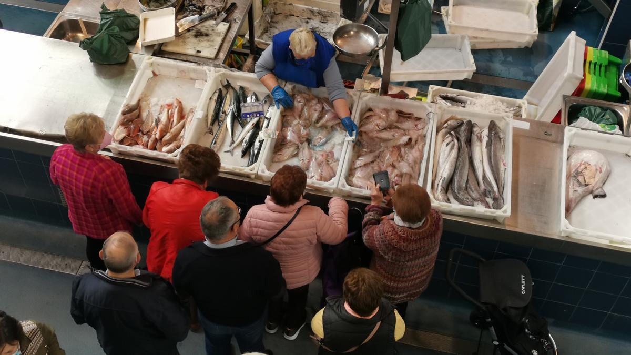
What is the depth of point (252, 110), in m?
4.11
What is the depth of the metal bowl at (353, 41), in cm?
375.2
